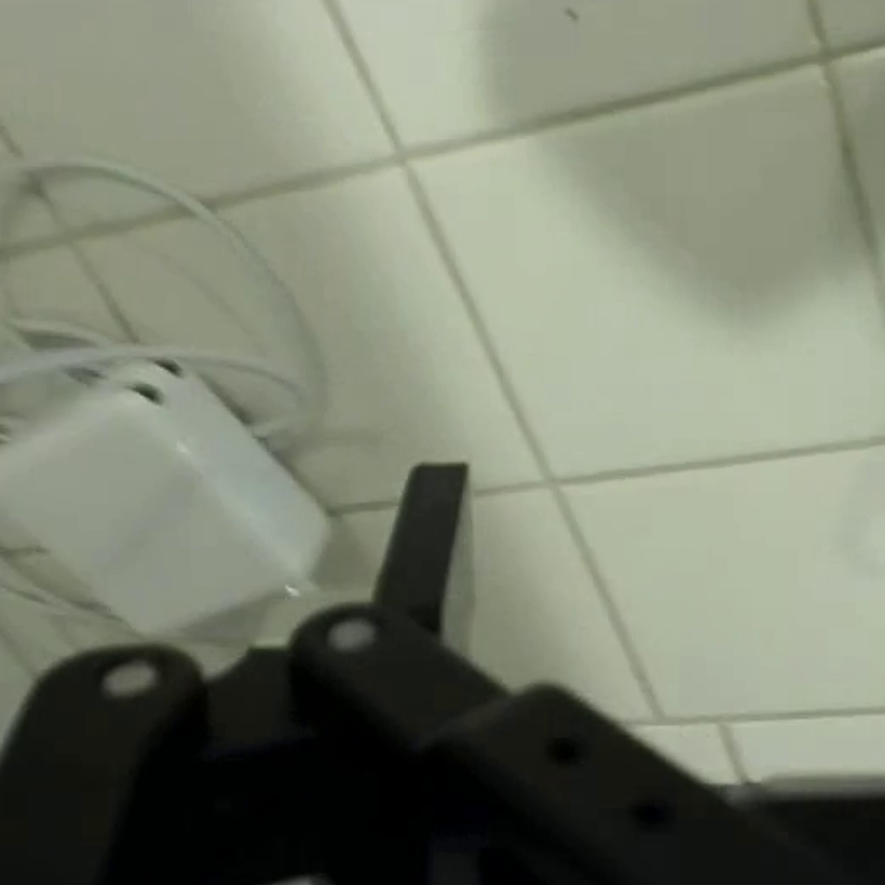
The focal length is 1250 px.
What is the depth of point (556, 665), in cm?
43.5
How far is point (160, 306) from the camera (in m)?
0.381
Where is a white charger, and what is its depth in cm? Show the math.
Pixel: (136, 481)
Endpoints: (56, 408), (243, 607)
Span in pixels = √((243 - 56)² + (607 - 408)²) = 273 px
Real span ≈ 8.2 cm
Distance from the camera = focal length × real span / span in pixels = 1250 × 8.2 / 273 = 37.5 cm
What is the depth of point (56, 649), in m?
0.485
